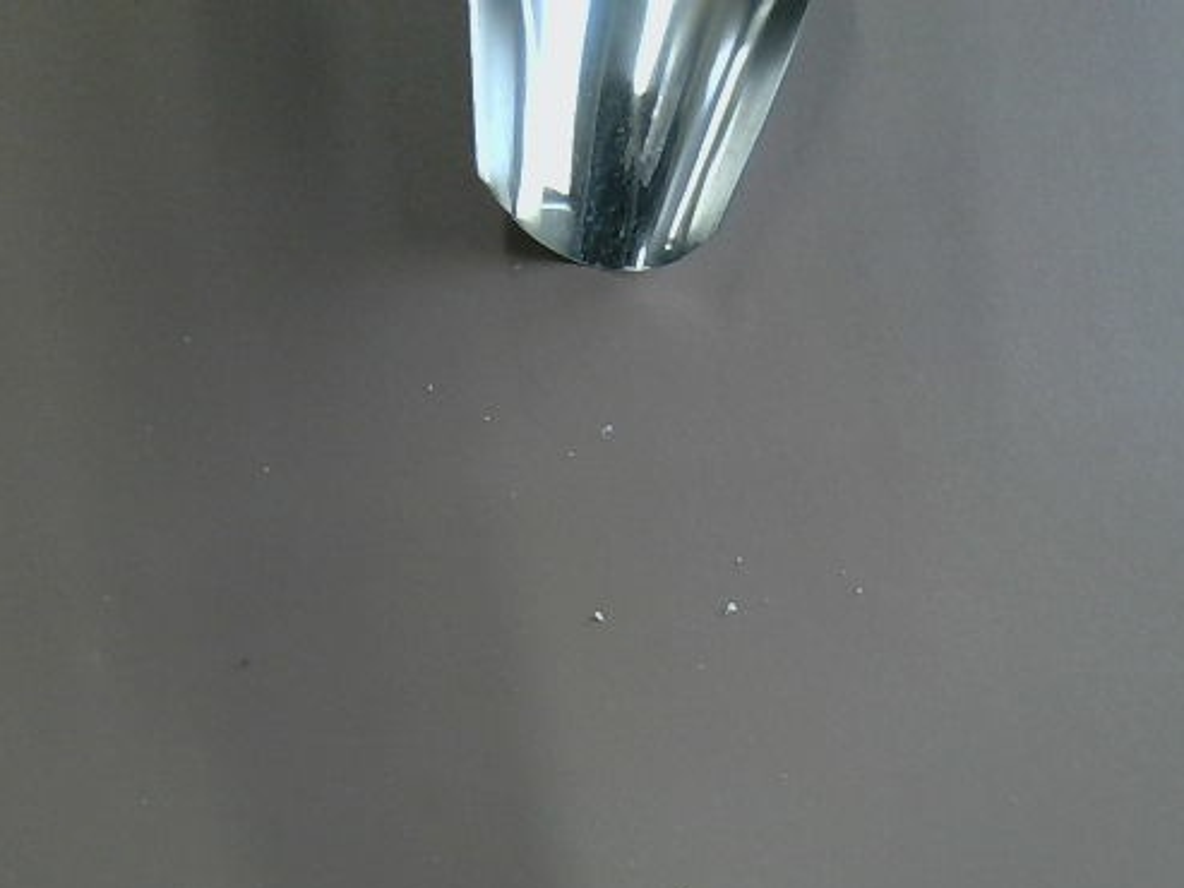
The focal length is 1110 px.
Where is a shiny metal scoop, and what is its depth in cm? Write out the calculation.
Position in the image: (628, 123)
Opposite edges: (474, 135), (757, 135)
Size in pixels = 757 − 474 = 283 px
Actual size ≈ 7.7 cm
Distance from the camera = focal length × actual size / size in pixels = 1110 × 7.7 / 283 = 30.2 cm
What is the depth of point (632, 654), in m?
0.331
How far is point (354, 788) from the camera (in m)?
0.333
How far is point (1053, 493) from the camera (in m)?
0.329
